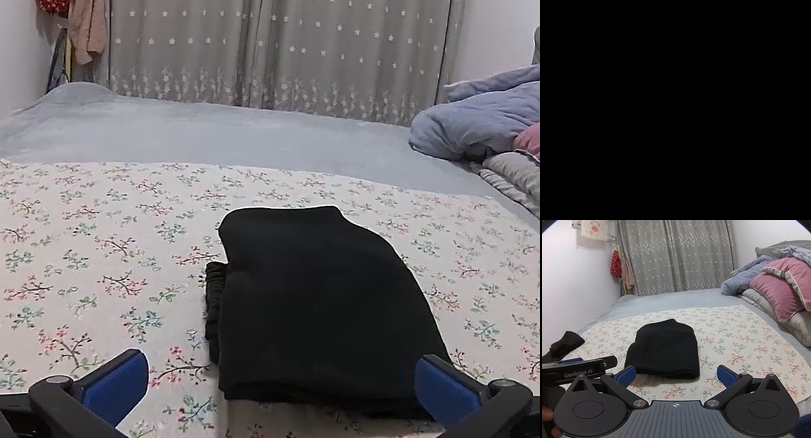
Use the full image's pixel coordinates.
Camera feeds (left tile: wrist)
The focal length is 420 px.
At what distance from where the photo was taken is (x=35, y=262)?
0.42m

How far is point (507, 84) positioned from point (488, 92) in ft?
0.44

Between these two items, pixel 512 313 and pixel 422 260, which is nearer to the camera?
pixel 512 313

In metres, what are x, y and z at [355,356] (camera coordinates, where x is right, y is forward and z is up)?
(0.061, 0.287, -0.099)

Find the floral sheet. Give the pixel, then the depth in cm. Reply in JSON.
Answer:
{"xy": [16, 280], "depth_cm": 38.3}

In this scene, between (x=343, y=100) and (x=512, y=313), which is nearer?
(x=512, y=313)

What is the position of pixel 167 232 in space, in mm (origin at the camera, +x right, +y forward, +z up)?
(-127, 513, -15)

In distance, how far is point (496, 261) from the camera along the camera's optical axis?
536 millimetres

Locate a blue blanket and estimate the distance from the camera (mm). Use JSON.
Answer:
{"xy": [503, 118], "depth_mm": 989}

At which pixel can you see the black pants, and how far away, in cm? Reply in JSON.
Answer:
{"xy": [319, 303], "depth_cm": 32.8}

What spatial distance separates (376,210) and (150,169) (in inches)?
15.24

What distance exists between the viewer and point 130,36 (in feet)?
7.08

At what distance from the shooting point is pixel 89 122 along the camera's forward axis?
3.438ft

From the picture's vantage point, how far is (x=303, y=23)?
2.16 meters

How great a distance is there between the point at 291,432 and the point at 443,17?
251.3 cm

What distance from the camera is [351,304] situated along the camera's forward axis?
34.3 centimetres

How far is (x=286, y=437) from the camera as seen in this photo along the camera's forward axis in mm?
257

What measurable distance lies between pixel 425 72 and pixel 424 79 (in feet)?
0.15

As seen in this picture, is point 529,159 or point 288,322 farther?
point 529,159

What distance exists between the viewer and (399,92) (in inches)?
91.31
